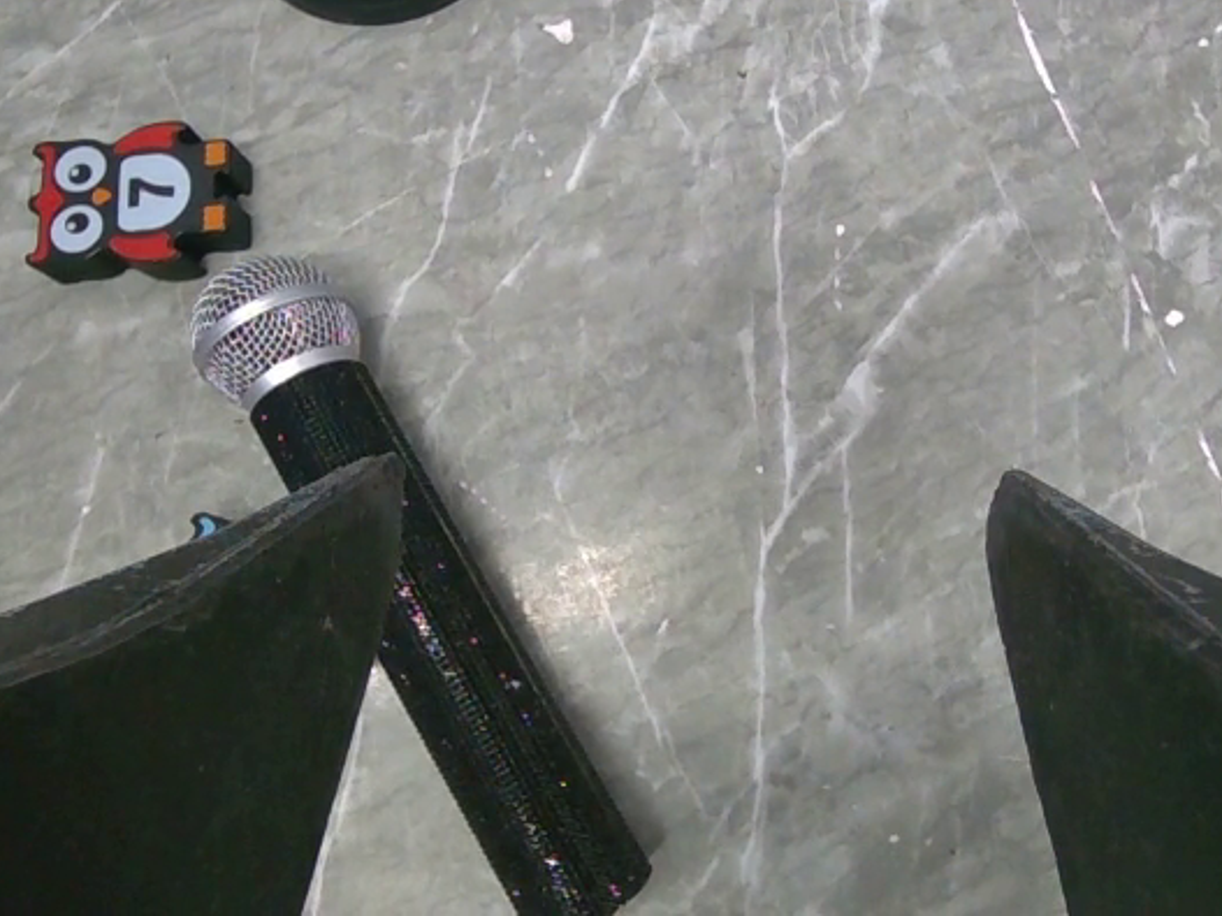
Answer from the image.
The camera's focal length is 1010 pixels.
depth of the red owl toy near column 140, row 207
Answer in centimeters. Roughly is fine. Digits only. 35
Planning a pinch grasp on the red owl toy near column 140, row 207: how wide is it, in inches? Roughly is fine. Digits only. 3
